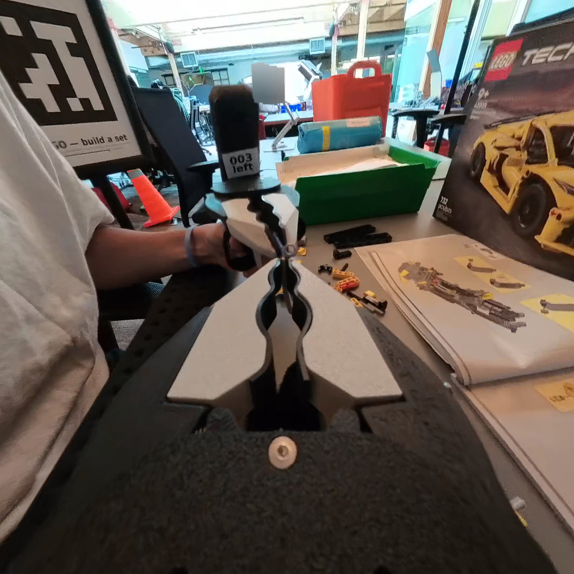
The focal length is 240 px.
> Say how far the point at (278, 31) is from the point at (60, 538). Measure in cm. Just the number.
706.0
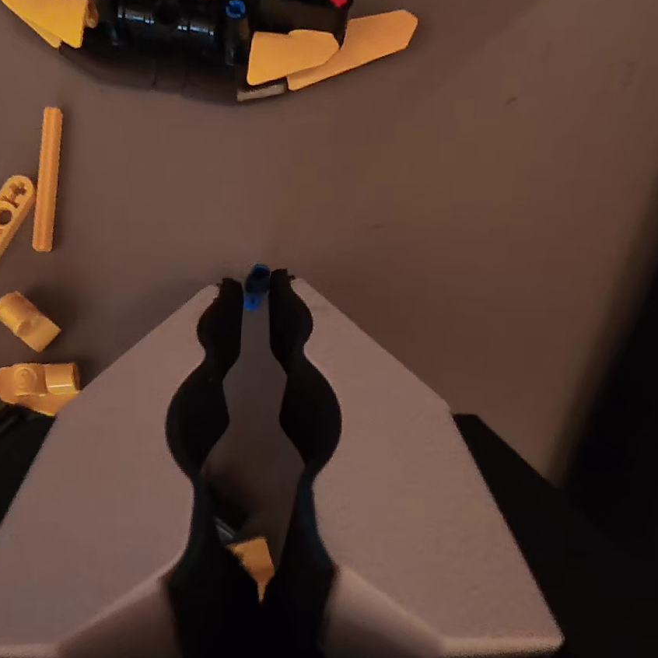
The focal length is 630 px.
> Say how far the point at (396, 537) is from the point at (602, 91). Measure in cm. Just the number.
16.1
